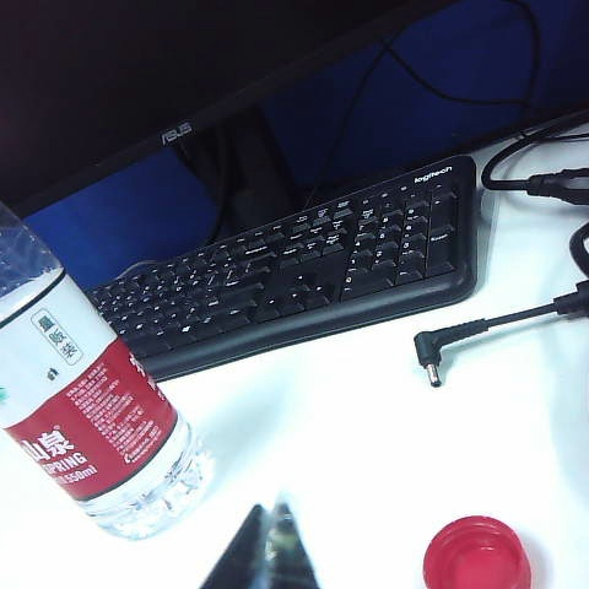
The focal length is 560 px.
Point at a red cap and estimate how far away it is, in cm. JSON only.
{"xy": [476, 552], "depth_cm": 18.6}
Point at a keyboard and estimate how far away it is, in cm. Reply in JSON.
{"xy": [383, 252], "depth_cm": 36.6}
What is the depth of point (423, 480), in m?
0.231
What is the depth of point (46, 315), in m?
0.235
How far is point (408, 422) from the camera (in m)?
0.262
